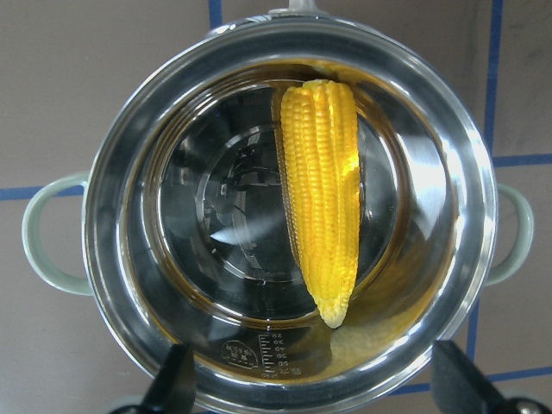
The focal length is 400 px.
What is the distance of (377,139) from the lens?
0.981 feet

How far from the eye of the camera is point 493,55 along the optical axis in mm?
350

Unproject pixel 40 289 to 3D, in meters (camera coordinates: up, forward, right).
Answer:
(-0.073, 0.350, -0.210)

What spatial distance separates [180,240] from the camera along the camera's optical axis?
29.8 cm

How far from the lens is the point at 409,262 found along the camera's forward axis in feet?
0.953

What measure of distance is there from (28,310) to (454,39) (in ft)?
1.451

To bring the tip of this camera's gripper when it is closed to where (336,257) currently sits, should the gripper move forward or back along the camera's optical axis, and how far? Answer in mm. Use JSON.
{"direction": "forward", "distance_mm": 118}

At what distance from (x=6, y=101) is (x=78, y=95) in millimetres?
55

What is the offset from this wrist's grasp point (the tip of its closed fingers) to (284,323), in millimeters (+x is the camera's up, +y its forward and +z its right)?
(-34, 156, -8)

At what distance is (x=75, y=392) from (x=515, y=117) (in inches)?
19.11

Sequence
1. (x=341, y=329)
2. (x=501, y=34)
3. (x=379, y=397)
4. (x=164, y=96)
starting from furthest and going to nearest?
(x=501, y=34), (x=341, y=329), (x=379, y=397), (x=164, y=96)

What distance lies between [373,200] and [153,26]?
0.724ft

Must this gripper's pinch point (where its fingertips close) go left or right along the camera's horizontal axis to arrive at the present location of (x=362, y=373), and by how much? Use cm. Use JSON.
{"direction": "right", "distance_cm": 4.3}

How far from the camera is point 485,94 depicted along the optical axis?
357 mm

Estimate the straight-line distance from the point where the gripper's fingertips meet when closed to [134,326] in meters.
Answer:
0.117

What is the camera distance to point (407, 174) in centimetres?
29.2

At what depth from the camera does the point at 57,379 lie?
37.2cm

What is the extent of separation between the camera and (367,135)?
30.0 cm

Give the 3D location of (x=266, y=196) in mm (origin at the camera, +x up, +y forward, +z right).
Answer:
(8, 326, -11)

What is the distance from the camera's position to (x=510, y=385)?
1.429ft

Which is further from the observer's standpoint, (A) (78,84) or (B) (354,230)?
(A) (78,84)

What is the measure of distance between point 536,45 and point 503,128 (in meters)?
0.077

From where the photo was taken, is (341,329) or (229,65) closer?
(229,65)

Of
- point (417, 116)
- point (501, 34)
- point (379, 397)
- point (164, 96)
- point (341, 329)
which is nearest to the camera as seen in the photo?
point (164, 96)

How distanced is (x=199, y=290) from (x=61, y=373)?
185 millimetres

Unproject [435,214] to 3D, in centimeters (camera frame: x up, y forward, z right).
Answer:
(-0.5, 26.9, 10.5)

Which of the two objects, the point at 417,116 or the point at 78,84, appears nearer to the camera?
the point at 417,116
